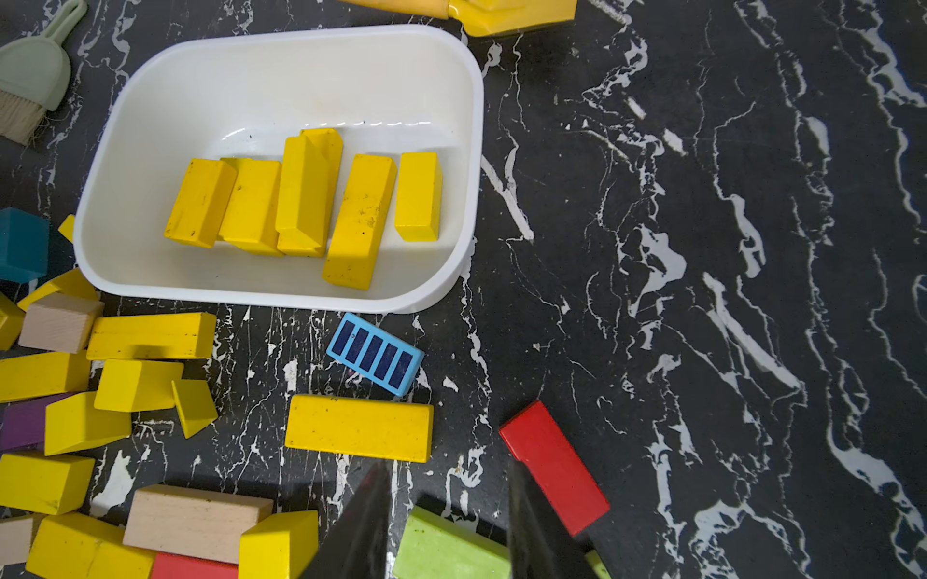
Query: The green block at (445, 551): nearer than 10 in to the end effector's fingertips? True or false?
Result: true
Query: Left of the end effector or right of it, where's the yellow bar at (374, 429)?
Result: left
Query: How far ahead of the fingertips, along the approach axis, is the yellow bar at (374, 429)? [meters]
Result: approximately 0.078 m
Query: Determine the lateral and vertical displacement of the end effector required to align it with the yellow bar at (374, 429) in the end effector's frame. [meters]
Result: left: 0.046 m / down: 0.068 m
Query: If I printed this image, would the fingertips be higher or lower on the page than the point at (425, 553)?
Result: higher
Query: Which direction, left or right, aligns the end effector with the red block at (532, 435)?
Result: right
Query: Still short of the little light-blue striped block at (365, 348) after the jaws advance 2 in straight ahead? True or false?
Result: true
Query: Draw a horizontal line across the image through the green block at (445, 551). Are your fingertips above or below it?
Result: above
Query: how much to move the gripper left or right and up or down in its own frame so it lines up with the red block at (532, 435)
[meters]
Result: right: 0.046 m / down: 0.060 m
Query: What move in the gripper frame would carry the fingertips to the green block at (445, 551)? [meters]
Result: left: 0.003 m / down: 0.108 m / forward: 0.037 m
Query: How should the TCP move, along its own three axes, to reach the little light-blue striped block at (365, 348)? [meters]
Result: left: 0.056 m / down: 0.035 m / forward: 0.108 m
